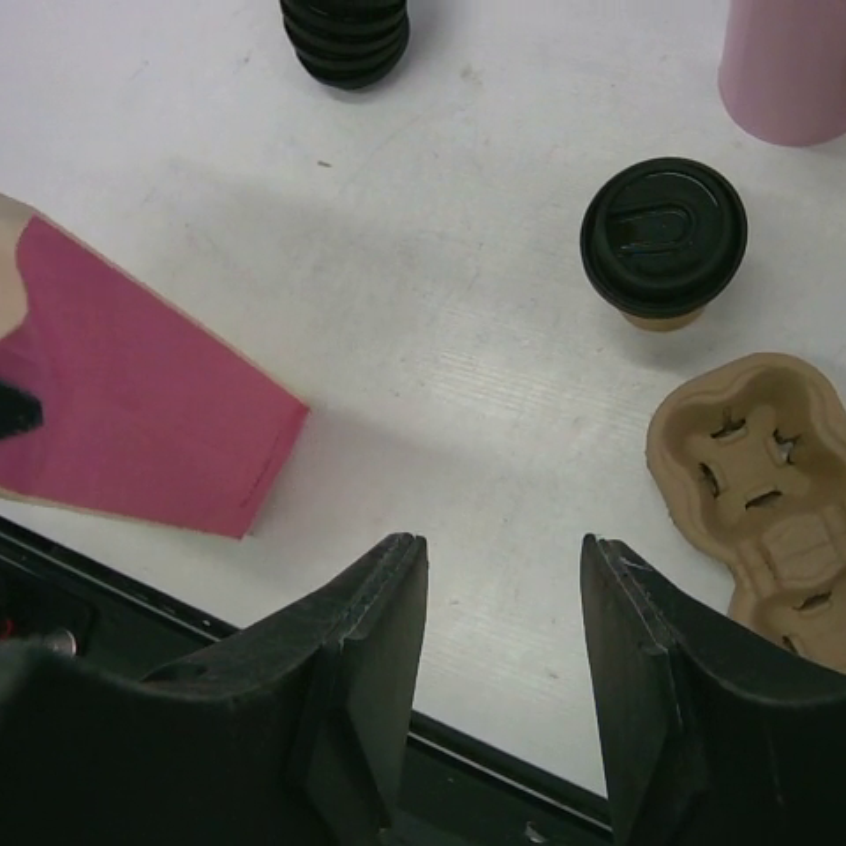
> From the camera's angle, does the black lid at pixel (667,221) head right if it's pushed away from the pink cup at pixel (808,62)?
No.
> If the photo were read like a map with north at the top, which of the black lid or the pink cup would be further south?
The black lid.
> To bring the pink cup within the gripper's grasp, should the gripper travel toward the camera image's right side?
Yes.
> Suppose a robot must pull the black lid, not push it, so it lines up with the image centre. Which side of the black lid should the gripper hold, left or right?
Left.
